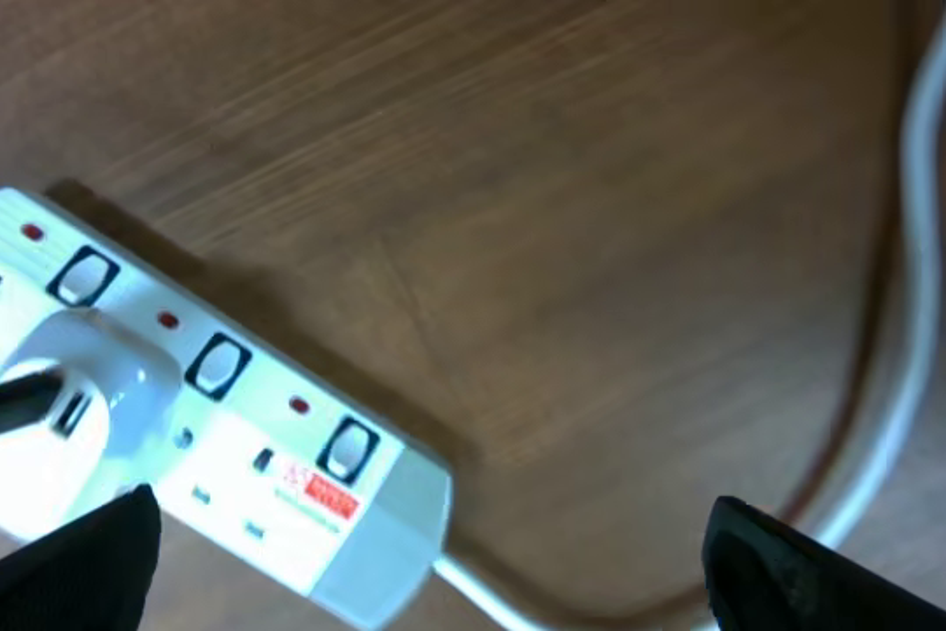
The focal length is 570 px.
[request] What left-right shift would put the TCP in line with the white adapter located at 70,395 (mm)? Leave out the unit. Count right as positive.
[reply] -102
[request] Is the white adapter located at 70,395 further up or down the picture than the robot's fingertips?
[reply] up
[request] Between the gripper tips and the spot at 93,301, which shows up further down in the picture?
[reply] the gripper tips
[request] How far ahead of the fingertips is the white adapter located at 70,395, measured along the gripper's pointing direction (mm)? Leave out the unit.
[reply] 63
